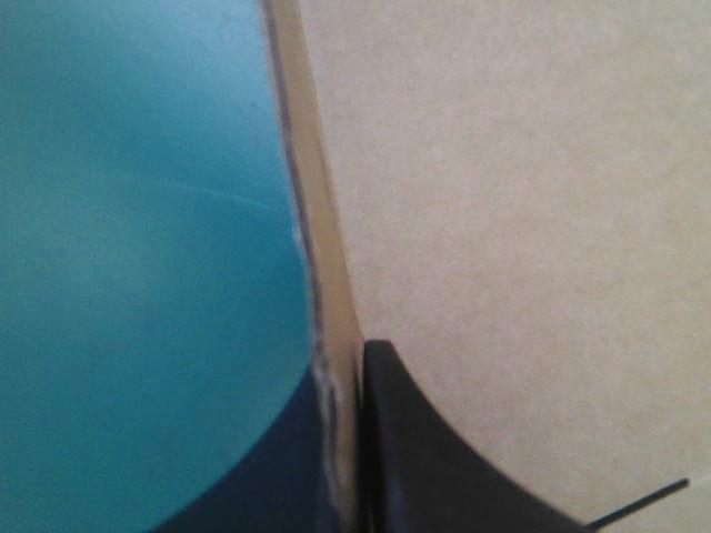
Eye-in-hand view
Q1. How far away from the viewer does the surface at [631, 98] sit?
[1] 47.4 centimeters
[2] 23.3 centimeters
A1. 2

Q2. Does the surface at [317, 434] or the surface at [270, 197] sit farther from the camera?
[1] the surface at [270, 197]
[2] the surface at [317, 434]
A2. 1

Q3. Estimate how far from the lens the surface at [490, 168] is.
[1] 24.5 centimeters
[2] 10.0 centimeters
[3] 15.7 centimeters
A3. 1

